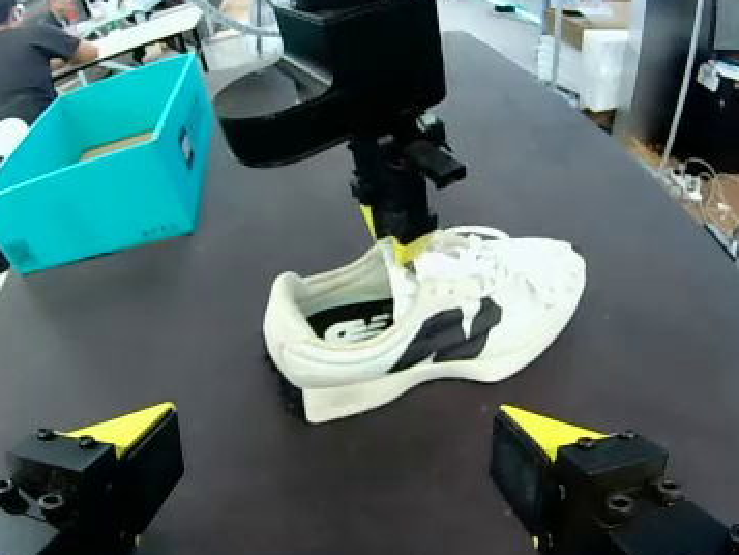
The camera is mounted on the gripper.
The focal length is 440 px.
Q: Tell me the distance from the camera to the surface at x=611, y=7. Give it in cm.
A: 171.0 centimeters
Q: What's the z-distance of the surface at x=179, y=344 from the camera? Give it in cm.
A: 40.7 centimeters
Q: If I'm looking through this camera, how far away is the surface at x=593, y=293? Give it in cm.
A: 40.9 centimeters
Q: How far would I have to move to get from the surface at x=646, y=143 to the surface at x=611, y=7 in a straight line? Give it in cm.
A: 74.8 centimeters
Q: What's the straight distance from the surface at x=179, y=344 over to the surface at x=545, y=456? Give it in cm.
A: 39.8 centimeters
Q: Can you tell how far the surface at x=319, y=264 is from the camera? Give it in cm.
A: 47.0 centimeters
Q: I'd like the distance from the camera to the surface at x=545, y=456. Give it in cm.
A: 8.1 centimeters
Q: Could you estimate how far the surface at x=646, y=143 is from the camera? Give it in cm.
A: 190.1 centimeters
